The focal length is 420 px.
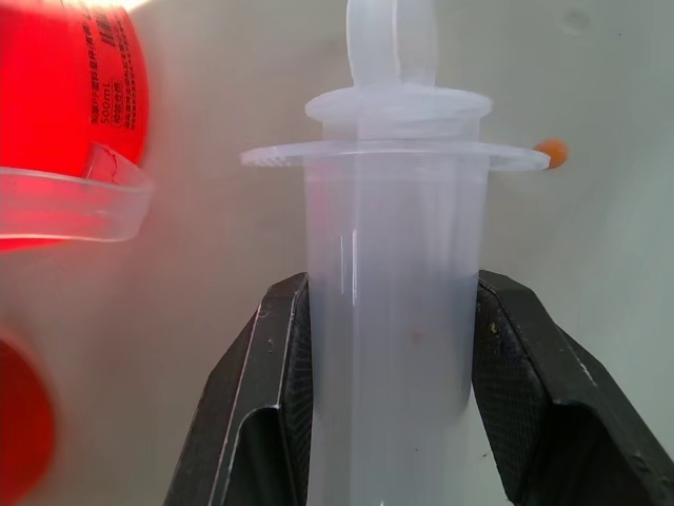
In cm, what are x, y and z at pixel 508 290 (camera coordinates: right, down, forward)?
(3.2, 0.7, 7.5)

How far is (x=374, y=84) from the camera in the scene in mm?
76

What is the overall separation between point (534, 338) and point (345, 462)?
46 millimetres

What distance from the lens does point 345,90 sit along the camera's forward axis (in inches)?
3.03

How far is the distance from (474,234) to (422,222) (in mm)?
11

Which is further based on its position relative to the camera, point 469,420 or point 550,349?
point 469,420

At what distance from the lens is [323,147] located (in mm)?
75

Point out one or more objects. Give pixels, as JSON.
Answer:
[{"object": "clear barrel", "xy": [393, 264]}]

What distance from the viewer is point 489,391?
75mm

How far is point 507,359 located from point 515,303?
0.01 metres

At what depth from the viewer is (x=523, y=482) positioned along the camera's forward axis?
0.06m

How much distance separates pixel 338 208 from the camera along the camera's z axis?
0.256ft

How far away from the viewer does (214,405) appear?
0.197 feet

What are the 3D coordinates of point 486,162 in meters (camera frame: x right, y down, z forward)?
(0.029, -0.017, 0.077)

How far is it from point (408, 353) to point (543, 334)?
2.4 cm

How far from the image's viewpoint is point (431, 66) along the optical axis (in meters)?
0.08

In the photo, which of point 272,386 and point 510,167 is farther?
point 510,167
